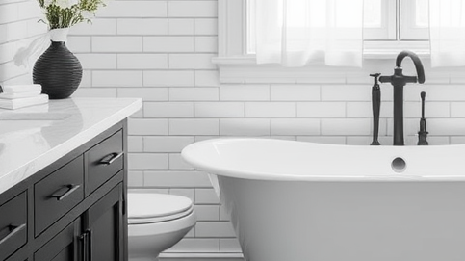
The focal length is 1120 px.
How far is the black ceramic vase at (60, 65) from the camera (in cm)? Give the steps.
Opposite edges: (57, 29), (57, 99)
Physical size ≈ 24.5 cm
Size in pixels = 99 − 29 = 70 px
Depth = focal length × physical size ÷ size in pixels = 1120 × 24.5 ÷ 70 = 392.0 cm
